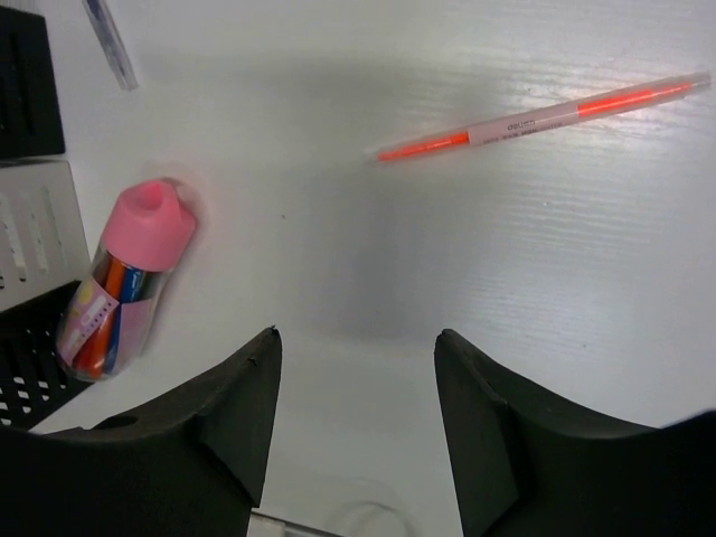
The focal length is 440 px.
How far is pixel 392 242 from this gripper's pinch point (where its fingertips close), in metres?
0.100

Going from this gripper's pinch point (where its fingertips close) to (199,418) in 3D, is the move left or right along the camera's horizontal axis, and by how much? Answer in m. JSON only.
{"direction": "left", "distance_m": 0.026}

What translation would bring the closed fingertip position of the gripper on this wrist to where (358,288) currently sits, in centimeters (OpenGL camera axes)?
(-0.2, 1.3, -10.5)

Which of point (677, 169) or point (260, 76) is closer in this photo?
point (677, 169)

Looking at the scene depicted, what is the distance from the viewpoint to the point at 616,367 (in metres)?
0.235

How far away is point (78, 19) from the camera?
23.6 centimetres

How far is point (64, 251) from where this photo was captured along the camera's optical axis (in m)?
0.271

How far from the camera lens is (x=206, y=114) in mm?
239

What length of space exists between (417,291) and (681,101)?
5.85 inches

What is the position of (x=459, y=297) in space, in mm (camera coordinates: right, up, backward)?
(51, -13, -242)

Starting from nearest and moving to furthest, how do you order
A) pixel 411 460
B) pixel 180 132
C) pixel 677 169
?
pixel 677 169
pixel 180 132
pixel 411 460

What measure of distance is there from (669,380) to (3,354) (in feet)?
1.196

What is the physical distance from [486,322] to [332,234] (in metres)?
0.098

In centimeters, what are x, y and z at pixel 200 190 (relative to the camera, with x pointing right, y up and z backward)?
(-9.6, 4.8, -25.5)

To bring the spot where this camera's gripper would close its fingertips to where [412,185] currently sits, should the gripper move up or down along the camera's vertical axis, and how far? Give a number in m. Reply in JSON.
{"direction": "up", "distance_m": 0.067}

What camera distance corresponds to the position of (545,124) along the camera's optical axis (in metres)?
0.200

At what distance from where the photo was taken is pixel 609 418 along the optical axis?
75mm

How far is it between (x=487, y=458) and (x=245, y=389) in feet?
0.180

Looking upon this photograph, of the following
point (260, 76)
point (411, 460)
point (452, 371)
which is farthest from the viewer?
point (411, 460)

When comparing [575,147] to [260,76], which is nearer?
[575,147]

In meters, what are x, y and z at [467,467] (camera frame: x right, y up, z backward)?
(0.024, -0.047, -0.106)

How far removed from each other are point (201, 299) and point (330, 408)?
0.359 feet

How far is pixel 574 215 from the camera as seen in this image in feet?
0.701

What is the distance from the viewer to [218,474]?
0.083m

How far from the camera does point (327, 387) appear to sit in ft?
0.929

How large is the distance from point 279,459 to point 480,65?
0.918 ft

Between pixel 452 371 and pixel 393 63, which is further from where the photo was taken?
pixel 393 63
